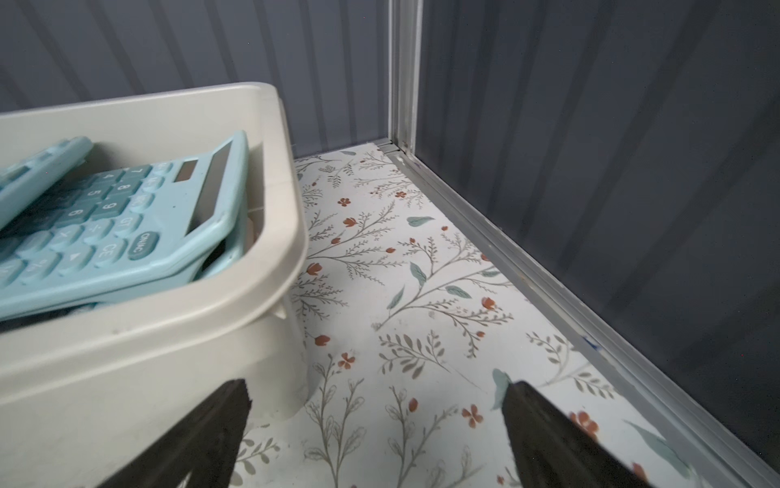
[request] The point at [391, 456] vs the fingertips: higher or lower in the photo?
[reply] Lower.
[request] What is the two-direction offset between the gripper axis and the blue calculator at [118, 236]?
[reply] Left by 13.6cm; up by 2.6cm.
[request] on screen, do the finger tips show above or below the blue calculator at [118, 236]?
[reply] Below.
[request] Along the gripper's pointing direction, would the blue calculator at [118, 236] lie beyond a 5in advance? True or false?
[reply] False.
